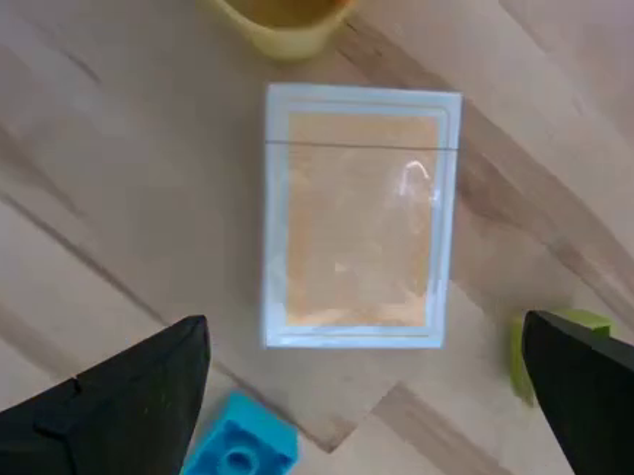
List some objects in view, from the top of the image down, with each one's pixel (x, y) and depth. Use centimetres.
- yellow cup: [279, 42], 15.6 cm
- white and orange box: [360, 181], 16.2 cm
- light blue plastic object: [413, 319], 17.2 cm

